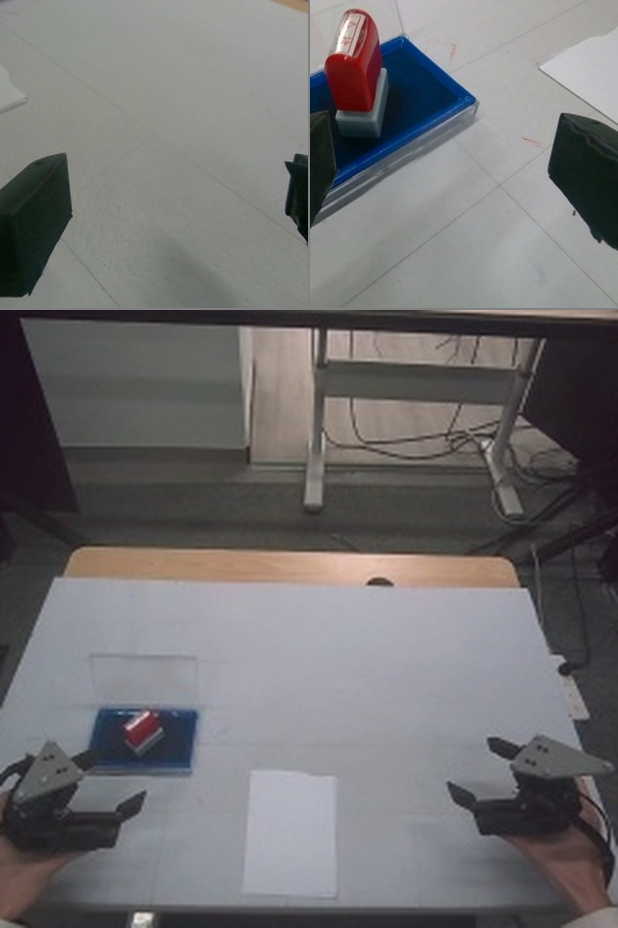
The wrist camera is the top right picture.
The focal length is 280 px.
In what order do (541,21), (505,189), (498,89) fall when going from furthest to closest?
(541,21) > (498,89) > (505,189)

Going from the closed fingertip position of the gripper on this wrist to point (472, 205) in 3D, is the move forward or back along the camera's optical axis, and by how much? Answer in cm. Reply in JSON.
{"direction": "forward", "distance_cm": 5.5}

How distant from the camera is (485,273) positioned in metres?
0.143

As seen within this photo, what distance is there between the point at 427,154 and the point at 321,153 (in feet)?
0.309

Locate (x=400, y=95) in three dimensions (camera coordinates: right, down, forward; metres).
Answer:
(-0.042, -0.039, 0.180)

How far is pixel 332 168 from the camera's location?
9.3 cm

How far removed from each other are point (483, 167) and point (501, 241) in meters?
0.046

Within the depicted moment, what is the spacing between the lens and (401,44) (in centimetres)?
20.7

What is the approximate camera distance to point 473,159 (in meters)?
0.179

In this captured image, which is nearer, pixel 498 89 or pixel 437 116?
pixel 437 116

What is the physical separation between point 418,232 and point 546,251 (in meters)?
0.069

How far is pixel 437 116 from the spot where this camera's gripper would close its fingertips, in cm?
6.9

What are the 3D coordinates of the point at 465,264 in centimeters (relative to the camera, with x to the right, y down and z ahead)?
(0.1, 5.7, 14.4)

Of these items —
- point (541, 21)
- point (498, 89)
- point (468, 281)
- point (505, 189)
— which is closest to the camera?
point (468, 281)

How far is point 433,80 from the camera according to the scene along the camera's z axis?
0.192 metres

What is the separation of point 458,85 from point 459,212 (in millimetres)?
85

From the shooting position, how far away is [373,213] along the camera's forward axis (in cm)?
15.0

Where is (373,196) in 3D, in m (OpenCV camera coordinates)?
(-0.052, 0.025, 0.156)

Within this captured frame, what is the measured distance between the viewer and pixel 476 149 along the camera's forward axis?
183mm

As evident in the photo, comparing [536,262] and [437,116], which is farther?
[437,116]

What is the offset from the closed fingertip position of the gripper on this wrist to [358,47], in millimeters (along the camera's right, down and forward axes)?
(-38, -45, 16)

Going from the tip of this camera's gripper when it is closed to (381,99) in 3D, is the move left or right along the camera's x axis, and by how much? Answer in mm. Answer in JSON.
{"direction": "left", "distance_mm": 37}

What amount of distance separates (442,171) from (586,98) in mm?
125

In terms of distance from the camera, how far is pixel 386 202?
15.5 centimetres

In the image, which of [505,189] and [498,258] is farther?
[505,189]

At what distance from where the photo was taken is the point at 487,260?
14.7 cm

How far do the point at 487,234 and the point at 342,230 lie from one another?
0.079 metres
